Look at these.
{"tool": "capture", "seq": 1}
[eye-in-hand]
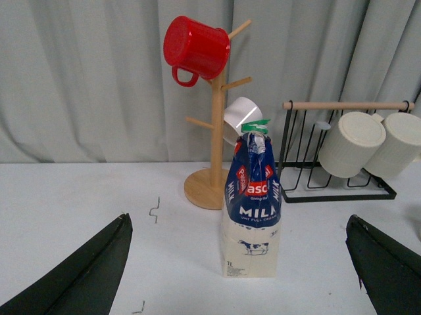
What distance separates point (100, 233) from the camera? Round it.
8cm
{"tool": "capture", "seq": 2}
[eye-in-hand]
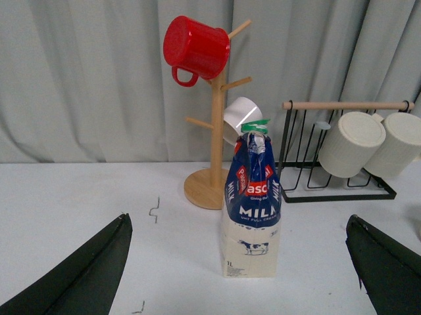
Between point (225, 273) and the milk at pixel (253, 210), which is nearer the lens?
the milk at pixel (253, 210)
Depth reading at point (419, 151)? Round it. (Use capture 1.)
42cm
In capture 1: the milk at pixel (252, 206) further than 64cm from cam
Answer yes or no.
no
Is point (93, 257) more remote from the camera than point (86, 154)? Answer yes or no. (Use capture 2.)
no
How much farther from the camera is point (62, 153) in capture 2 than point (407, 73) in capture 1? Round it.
8cm
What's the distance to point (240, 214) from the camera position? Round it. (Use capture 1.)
29cm
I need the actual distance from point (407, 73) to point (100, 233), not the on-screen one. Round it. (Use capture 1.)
63cm
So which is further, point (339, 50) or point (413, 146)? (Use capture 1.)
point (339, 50)
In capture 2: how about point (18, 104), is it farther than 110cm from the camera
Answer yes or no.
no
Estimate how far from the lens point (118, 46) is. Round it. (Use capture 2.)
46cm
